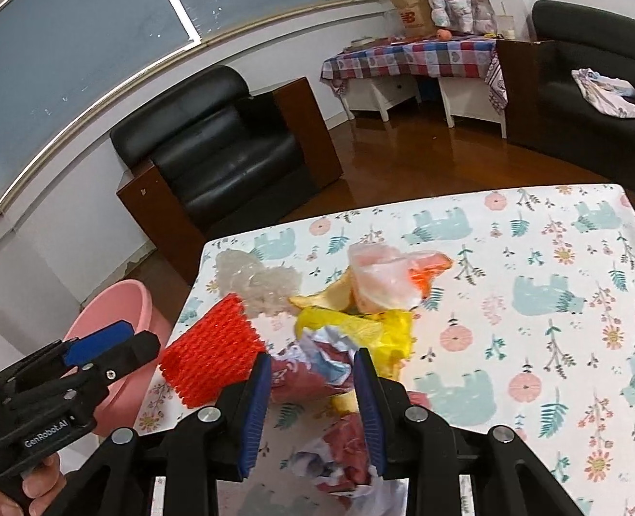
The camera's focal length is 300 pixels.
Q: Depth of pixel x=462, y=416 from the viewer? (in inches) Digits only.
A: 5.8
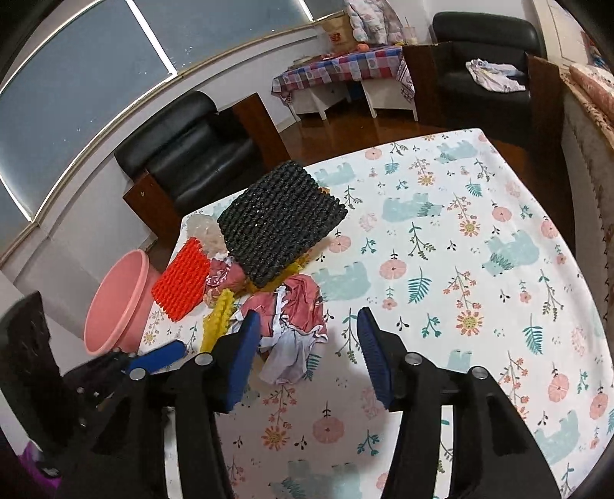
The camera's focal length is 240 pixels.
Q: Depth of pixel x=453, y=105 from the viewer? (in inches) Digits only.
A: 37.5
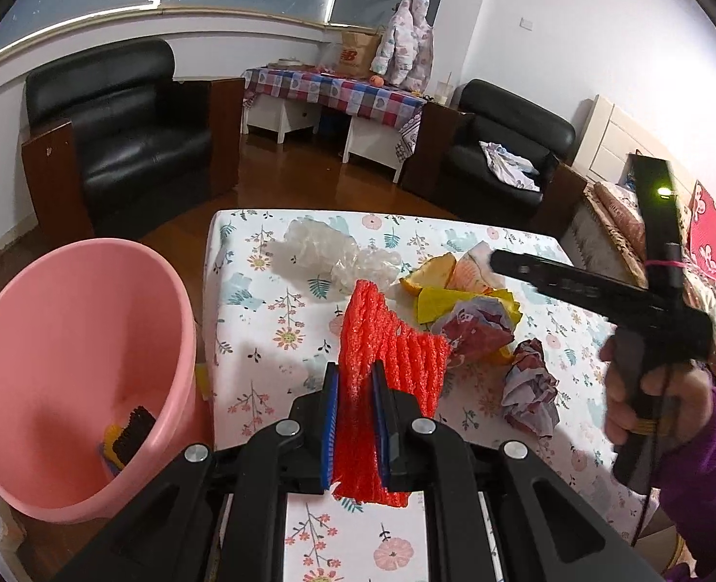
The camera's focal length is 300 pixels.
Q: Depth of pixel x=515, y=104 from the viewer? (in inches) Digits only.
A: 57.1
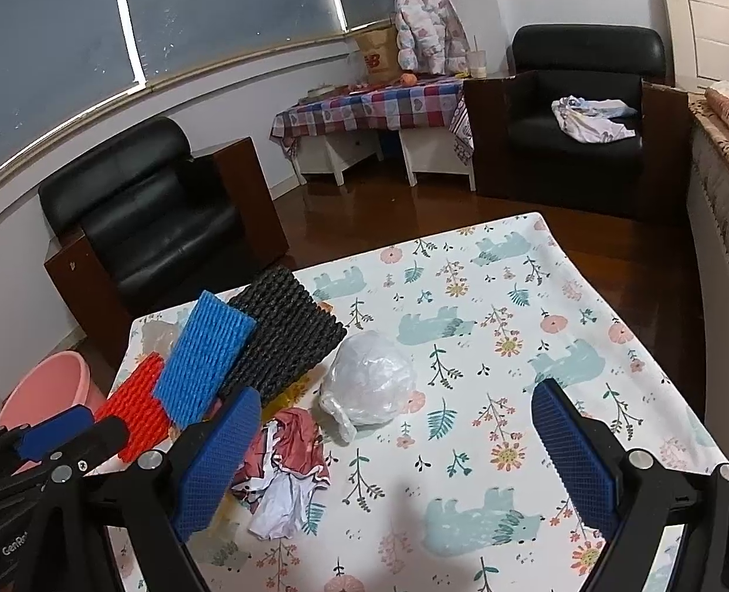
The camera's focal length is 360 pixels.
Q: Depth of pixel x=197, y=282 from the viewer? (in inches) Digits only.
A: 49.4
